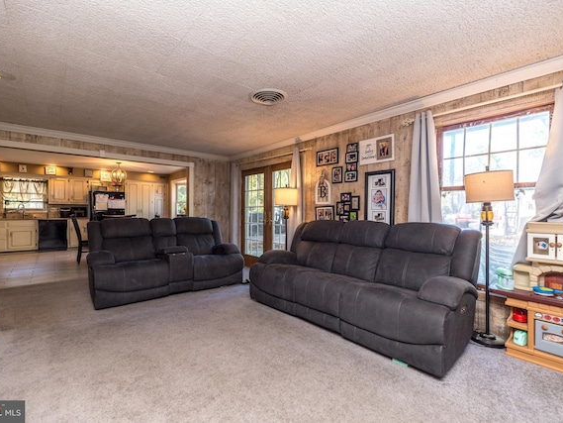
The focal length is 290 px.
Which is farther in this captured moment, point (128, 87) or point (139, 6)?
point (128, 87)

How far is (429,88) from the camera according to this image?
2.97m

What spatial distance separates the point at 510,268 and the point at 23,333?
448 centimetres

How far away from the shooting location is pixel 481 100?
286 cm

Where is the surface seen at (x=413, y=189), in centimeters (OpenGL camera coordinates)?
(143, 24, -319)

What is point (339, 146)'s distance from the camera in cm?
418

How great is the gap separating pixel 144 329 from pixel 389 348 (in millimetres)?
2174

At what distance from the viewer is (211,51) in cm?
222

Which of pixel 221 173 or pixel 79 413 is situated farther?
pixel 221 173

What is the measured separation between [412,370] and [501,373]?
1.99 ft

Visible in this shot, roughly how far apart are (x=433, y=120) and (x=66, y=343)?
4.15 meters

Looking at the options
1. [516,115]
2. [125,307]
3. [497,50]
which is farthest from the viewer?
[125,307]

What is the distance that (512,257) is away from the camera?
2737mm

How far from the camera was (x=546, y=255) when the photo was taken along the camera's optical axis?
2.32m

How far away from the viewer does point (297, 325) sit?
287 centimetres

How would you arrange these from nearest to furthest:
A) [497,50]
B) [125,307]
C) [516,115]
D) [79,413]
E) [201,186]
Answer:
[79,413] → [497,50] → [516,115] → [125,307] → [201,186]

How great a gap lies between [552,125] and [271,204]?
12.9 feet

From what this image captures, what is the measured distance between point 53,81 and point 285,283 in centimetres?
306

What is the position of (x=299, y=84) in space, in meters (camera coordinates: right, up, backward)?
(0.17, 1.25, -2.85)

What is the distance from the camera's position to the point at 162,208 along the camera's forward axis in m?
9.79

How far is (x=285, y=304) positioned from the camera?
3.13 metres

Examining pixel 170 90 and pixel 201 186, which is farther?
pixel 201 186

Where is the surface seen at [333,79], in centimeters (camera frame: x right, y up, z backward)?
(49, 125, -275)
